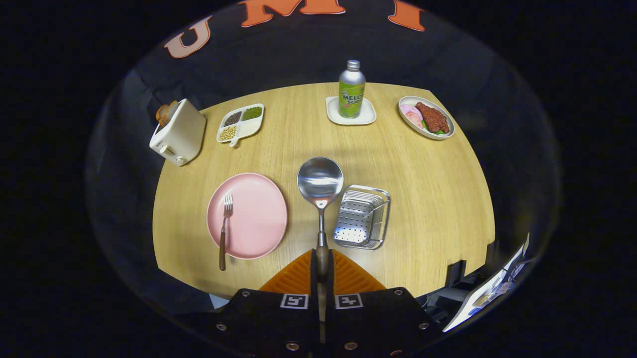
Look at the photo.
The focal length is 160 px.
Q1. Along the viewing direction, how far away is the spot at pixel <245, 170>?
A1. 37.4 centimeters

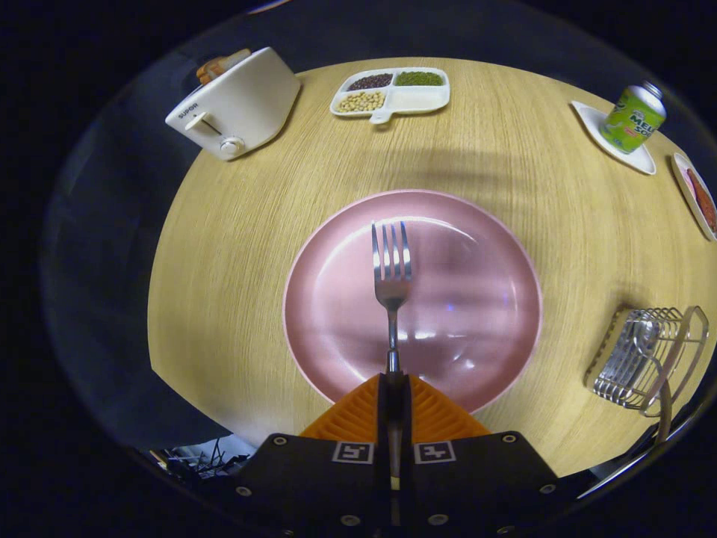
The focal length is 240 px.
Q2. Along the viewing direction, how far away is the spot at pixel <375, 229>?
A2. 19.4 centimeters

